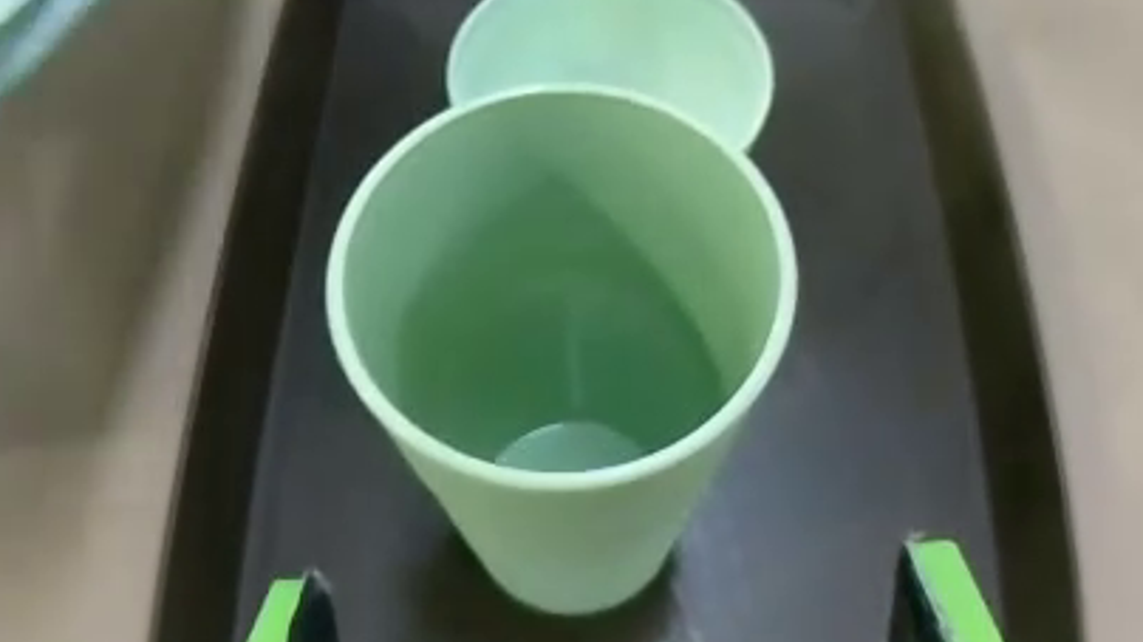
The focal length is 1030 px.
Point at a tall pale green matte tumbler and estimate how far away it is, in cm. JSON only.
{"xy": [561, 275], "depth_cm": 26.3}
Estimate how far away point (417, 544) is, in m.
0.322
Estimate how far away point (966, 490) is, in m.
0.324
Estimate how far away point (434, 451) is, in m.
0.170
